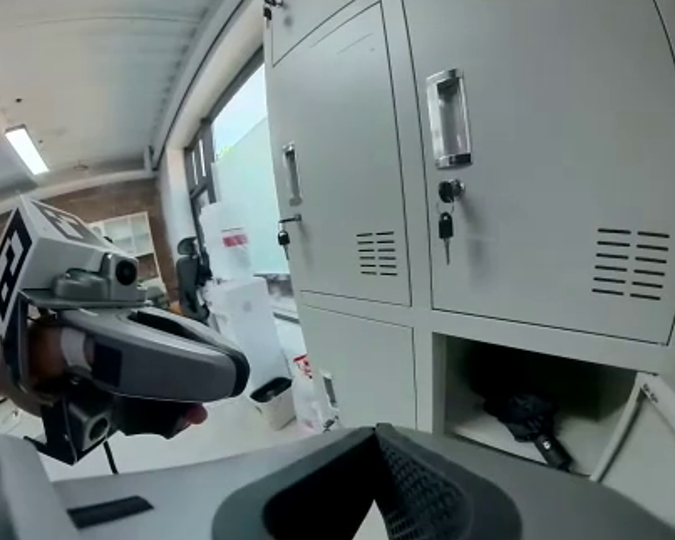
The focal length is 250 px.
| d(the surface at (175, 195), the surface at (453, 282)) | 425 cm |
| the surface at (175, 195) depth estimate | 348 cm |
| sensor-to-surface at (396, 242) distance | 32 cm |
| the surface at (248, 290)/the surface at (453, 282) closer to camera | The surface at (453, 282) |
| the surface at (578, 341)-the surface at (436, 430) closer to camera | The surface at (578, 341) |
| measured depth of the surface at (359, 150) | 33 cm |
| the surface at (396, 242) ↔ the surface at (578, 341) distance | 24 cm |
